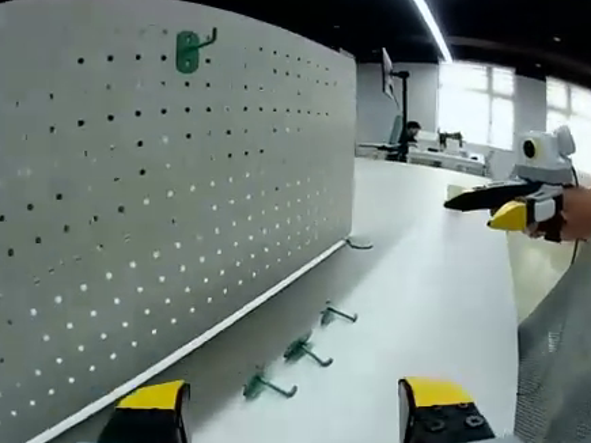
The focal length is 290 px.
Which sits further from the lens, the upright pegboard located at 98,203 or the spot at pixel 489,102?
The spot at pixel 489,102, by depth.
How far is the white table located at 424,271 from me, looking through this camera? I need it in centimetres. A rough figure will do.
About 47 centimetres.
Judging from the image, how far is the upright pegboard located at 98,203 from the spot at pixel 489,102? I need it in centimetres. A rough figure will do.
Looks like 609 centimetres.
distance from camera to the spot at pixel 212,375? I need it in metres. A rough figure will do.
Close to 0.26 metres.
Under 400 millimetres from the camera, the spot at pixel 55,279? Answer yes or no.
yes
